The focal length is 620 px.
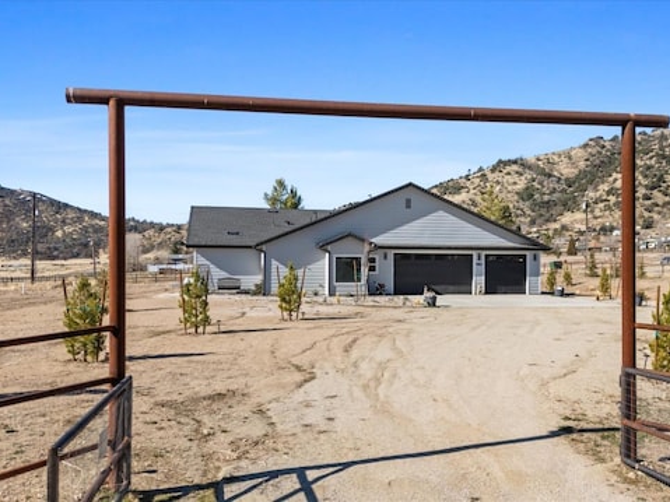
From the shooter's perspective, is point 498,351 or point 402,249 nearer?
point 498,351

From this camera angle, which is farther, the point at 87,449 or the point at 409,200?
the point at 409,200

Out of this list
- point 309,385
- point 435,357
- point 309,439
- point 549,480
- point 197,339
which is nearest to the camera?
point 549,480

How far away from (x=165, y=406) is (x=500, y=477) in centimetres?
570

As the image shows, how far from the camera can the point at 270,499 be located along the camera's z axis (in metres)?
6.06

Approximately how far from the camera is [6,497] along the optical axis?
6223 mm

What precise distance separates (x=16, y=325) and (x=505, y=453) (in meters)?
19.8

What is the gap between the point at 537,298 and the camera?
3280 centimetres

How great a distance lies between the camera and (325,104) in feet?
22.0

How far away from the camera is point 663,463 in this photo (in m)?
6.77

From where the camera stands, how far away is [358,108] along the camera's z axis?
674cm

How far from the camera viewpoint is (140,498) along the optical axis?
6170 millimetres

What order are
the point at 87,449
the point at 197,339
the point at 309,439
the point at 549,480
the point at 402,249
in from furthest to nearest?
the point at 402,249, the point at 197,339, the point at 309,439, the point at 549,480, the point at 87,449

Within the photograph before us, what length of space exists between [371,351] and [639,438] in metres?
8.49

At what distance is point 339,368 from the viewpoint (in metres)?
13.4

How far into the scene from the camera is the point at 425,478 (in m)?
6.53

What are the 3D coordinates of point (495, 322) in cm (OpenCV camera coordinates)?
(593, 263, 2244)

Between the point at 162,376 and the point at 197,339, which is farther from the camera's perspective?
the point at 197,339

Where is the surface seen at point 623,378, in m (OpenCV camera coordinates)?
(3.27, 1.45, 6.81)

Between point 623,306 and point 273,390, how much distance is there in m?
6.35

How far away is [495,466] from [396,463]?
112 cm

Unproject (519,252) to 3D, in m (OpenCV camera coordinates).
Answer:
(10.79, 0.08, 35.47)

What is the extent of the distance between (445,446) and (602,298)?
28.2 m
